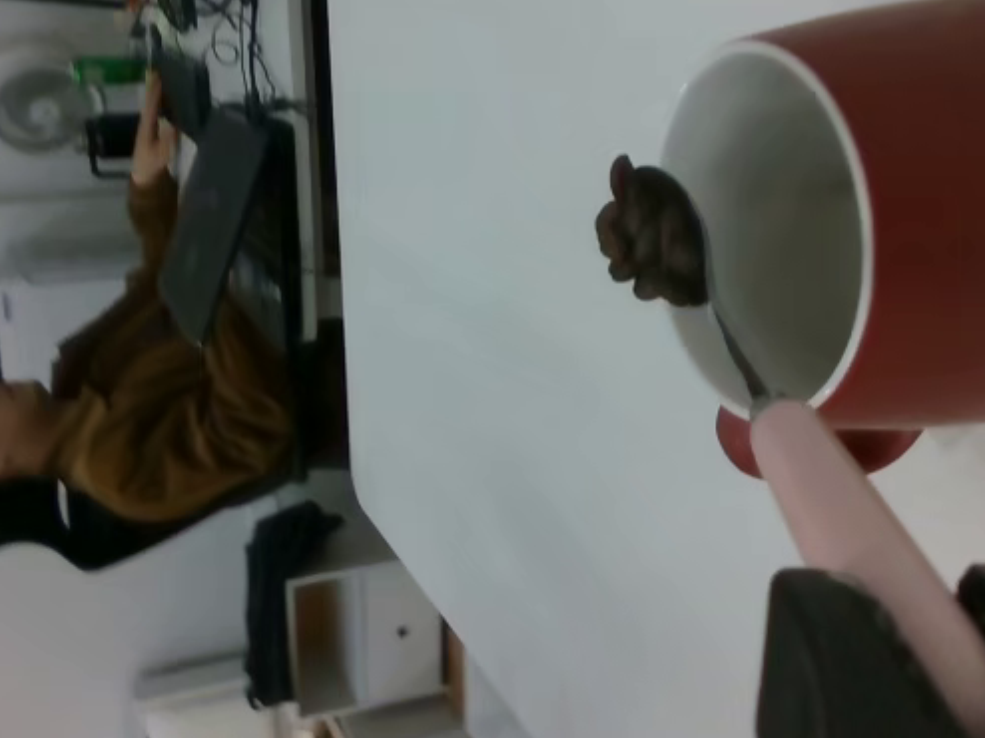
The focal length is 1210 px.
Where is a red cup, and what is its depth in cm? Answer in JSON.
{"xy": [874, 156], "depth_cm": 21.2}
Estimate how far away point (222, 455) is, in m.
1.854
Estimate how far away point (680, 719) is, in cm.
48.0
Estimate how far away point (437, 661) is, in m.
3.087
